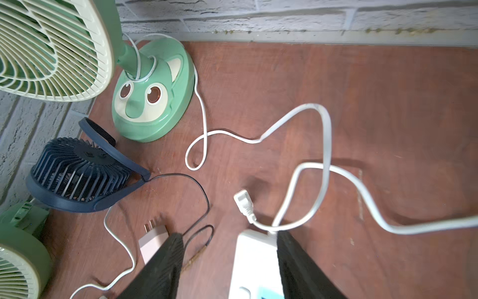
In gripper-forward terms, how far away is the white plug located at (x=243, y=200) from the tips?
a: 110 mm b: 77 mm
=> a: 110 mm
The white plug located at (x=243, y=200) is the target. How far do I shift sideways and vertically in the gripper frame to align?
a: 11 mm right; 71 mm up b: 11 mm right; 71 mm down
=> b: 11 mm right; 71 mm down
